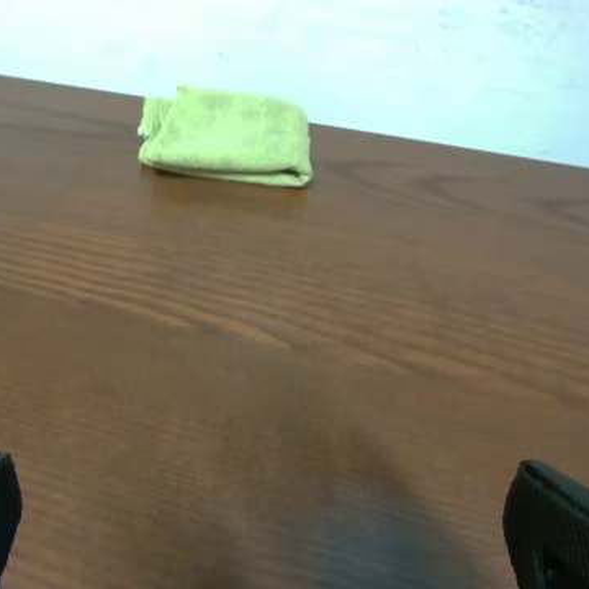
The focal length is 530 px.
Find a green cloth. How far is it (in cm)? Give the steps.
Pixel: (224, 136)
Edge pixels: (141, 125), (309, 145)
Apparent span = sqrt((309 - 141)**2 + (145 - 125)**2) = 169 px
Physical span ~ 15.4 cm
Distance = focal length * physical span / apparent span = 530 * 15.4 / 169 = 48.3 cm
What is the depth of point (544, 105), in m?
0.56
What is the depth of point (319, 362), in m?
0.32
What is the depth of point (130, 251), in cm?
39.1
